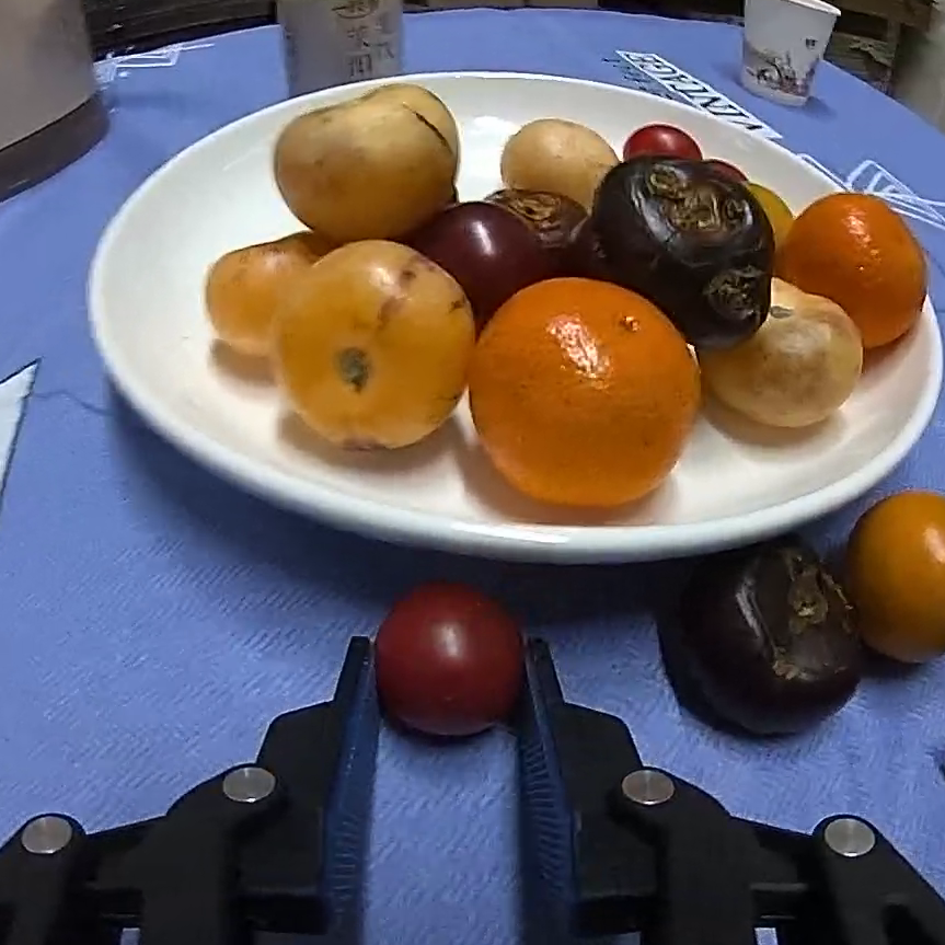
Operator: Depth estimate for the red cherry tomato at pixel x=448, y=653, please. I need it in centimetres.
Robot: 11.1 cm
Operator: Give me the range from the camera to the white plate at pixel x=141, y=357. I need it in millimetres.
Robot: 146 mm
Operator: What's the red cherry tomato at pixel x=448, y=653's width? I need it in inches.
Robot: 1.0 in
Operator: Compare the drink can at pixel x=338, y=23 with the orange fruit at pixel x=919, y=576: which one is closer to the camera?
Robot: the orange fruit
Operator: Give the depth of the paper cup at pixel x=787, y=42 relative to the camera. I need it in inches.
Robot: 13.6 in
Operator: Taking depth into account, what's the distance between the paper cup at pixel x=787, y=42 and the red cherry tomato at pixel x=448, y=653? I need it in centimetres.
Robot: 47.0 cm
